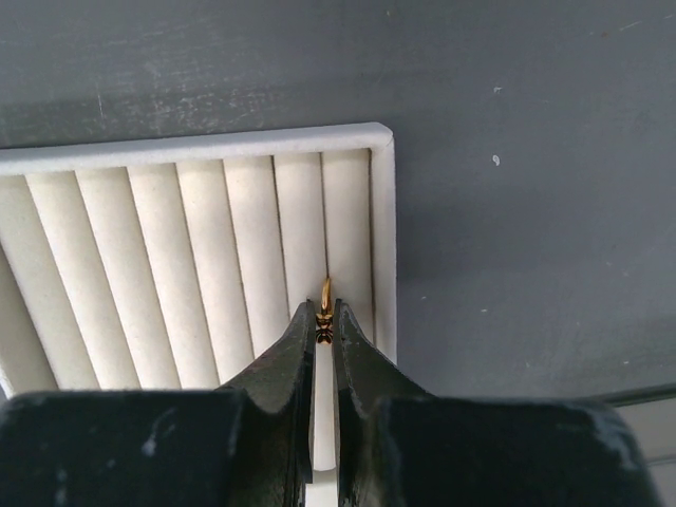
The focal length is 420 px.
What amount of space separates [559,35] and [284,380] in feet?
0.462

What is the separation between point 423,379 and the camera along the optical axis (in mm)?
186

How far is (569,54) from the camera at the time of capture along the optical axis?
13.9 centimetres

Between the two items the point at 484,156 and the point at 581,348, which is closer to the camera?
the point at 484,156

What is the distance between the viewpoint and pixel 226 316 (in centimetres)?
14.8

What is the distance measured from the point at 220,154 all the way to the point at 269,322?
0.209ft

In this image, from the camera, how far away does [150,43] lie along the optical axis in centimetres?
12.7

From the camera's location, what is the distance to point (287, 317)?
0.151 meters

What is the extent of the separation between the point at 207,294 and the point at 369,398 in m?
0.091

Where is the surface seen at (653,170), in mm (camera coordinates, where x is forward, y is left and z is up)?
(157, -121, 33)

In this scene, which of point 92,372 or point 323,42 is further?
point 92,372

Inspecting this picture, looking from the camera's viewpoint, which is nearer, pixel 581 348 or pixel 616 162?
pixel 616 162

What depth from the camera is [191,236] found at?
0.446 ft

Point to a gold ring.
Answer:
(325, 296)

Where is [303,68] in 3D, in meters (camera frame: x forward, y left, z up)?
(0.134, 0.011, 0.061)

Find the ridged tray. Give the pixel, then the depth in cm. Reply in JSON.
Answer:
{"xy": [158, 254], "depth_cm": 13.7}

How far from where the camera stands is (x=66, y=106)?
0.132 metres

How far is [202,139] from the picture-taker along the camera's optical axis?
0.424ft
